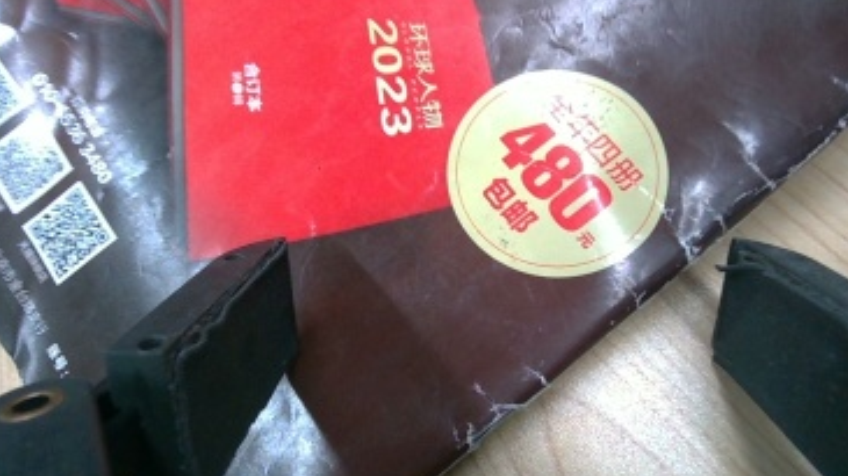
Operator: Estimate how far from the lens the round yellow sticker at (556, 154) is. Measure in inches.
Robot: 3.6
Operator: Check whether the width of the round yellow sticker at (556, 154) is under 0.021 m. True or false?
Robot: False
